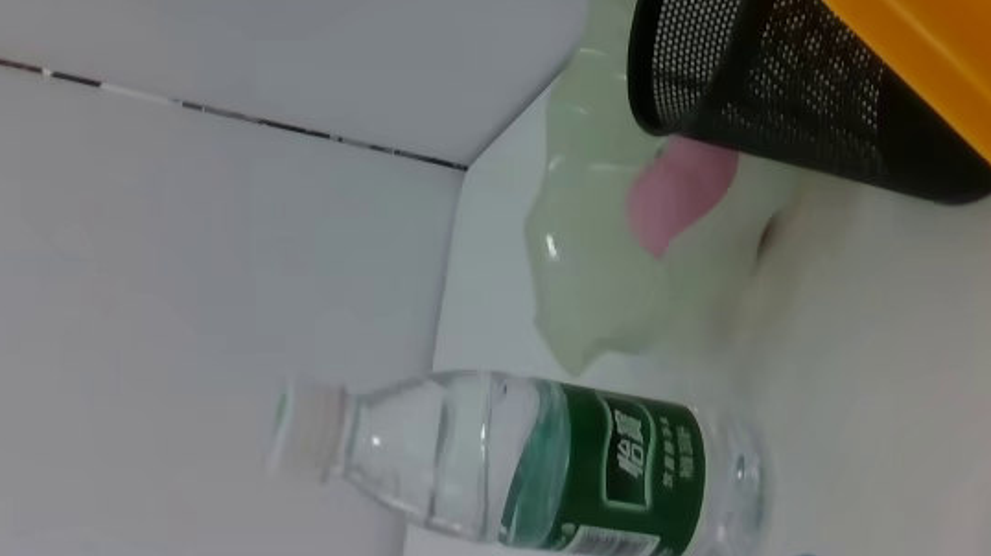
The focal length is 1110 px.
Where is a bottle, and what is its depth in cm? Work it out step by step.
Position in the image: (483, 455)
Edge pixels: (276, 424), (764, 499)
Span in the image = √((764 − 276)² + (499 − 424)²) = 494 px
Real span ≈ 17.8 cm
Depth = focal length × real span ÷ span in the image = 1110 × 17.8 ÷ 494 = 40.0 cm
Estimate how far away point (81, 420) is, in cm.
82.6
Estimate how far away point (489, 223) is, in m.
0.871
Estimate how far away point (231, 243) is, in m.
0.903
